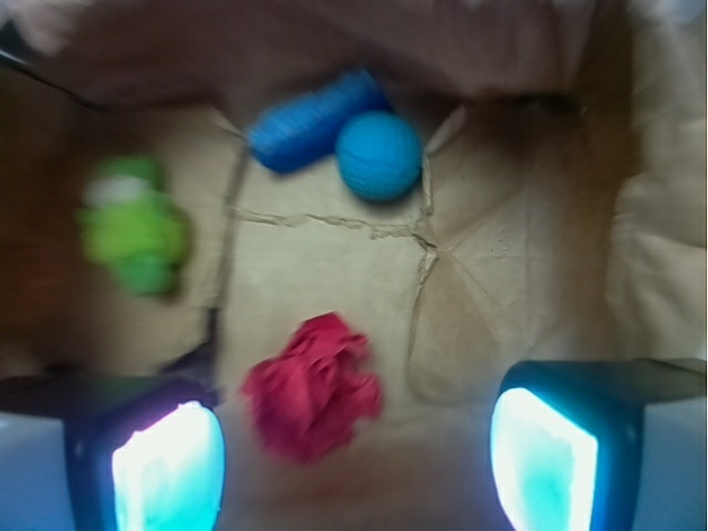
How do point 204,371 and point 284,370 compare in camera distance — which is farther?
point 204,371

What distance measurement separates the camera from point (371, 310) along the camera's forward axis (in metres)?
0.189

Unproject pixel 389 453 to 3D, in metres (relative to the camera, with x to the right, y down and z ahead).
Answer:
(0.027, 0.091, 0.181)

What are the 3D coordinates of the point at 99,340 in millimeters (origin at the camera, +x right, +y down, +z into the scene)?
(-133, 39, 198)

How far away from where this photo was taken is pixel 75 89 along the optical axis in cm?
17.9

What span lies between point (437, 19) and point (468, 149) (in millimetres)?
78

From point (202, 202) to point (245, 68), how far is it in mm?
76

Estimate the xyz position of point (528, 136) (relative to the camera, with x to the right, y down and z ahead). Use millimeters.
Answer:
(93, -65, 172)

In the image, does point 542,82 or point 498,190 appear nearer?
point 542,82

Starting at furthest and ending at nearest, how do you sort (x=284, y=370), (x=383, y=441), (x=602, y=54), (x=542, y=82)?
(x=383, y=441) > (x=284, y=370) > (x=542, y=82) > (x=602, y=54)

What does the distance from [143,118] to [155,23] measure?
0.215 feet

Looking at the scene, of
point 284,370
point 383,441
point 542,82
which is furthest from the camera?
point 383,441

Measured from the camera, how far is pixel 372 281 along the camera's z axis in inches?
7.49

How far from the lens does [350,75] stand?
17.3cm

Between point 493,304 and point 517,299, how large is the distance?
0.012m

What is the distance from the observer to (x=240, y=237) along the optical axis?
0.648ft

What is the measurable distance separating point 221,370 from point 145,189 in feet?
0.331

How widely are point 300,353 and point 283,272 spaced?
0.050m

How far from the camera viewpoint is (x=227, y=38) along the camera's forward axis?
0.173 metres

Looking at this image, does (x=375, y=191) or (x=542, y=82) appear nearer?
(x=542, y=82)

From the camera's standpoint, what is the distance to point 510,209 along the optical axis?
0.179 m

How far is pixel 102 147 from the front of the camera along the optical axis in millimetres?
207

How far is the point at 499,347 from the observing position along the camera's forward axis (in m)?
0.177
